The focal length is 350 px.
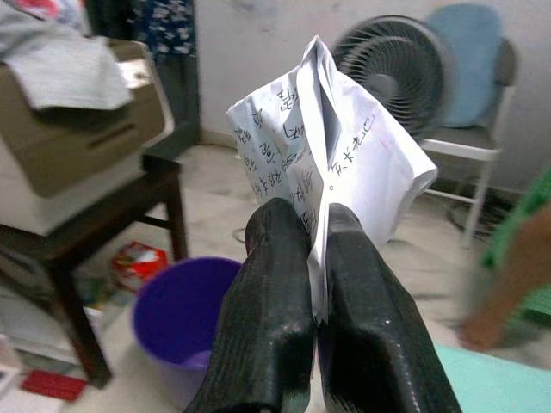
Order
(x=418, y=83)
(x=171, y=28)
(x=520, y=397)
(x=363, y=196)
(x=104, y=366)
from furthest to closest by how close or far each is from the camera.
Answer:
(x=171, y=28)
(x=104, y=366)
(x=418, y=83)
(x=520, y=397)
(x=363, y=196)

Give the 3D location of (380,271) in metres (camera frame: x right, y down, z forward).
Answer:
(0.020, 0.013, 0.064)

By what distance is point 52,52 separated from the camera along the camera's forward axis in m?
0.537

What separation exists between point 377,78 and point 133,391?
2.880 feet

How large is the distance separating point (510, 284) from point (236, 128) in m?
1.001

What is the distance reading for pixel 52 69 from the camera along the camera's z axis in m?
0.523

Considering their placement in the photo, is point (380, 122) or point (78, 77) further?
point (78, 77)

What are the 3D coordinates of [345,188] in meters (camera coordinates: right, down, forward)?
(0.020, -0.004, 0.094)

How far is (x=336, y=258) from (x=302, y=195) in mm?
25

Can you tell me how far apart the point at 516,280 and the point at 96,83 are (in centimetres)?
101.0

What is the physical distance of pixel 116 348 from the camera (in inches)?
35.73

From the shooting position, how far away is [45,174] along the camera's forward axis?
529 millimetres

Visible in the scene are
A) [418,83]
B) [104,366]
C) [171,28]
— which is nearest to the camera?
[418,83]

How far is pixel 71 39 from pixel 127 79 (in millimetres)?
114

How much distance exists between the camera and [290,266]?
0.063 meters

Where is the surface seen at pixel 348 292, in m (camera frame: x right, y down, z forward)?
(0.013, 0.015, 0.060)

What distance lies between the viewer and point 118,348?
0.908 metres

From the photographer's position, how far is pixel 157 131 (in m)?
0.766

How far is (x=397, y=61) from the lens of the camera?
63.8cm

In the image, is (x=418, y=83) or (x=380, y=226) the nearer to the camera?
(x=380, y=226)

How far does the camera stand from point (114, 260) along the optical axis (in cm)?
102.2

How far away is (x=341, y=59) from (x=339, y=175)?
653 mm

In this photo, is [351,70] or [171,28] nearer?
[351,70]
